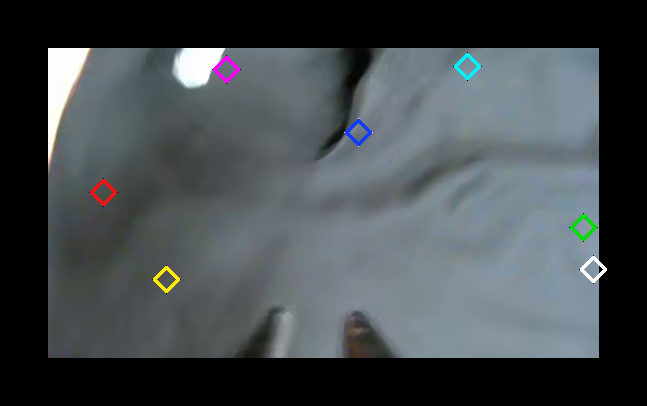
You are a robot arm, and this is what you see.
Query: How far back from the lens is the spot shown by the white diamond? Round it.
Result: approximately 0.25 m
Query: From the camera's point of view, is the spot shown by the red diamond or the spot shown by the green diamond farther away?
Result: the spot shown by the green diamond
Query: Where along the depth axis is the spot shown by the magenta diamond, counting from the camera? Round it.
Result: approximately 0.18 m
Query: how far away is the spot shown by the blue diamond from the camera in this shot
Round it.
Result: approximately 0.20 m
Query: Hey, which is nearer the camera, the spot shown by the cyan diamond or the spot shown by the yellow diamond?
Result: the spot shown by the yellow diamond
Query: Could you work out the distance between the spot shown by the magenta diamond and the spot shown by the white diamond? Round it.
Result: approximately 0.28 m
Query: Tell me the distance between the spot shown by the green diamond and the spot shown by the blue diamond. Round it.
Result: approximately 0.18 m
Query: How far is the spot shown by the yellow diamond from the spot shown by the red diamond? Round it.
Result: approximately 0.05 m
